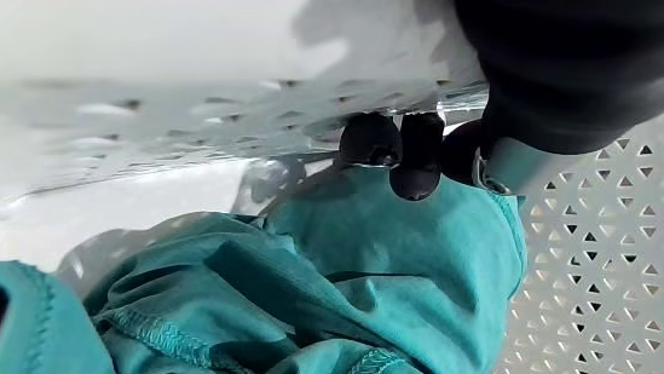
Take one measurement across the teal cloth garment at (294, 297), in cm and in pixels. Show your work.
Physical size ≈ 16.4 cm
Endpoints: (9, 297), (509, 297)
Size in the image = 509 − 9 = 500 px
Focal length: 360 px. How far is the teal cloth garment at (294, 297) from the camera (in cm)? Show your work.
Depth = focal length × physical size ÷ size in the image = 360 × 16.4 ÷ 500 = 11.8 cm
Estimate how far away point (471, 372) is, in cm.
14.1
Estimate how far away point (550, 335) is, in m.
0.216
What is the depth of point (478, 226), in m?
0.157
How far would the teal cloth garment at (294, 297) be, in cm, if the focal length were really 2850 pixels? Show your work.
Depth = focal length × physical size ÷ size in the image = 2850 × 16.4 ÷ 500 = 93.5 cm
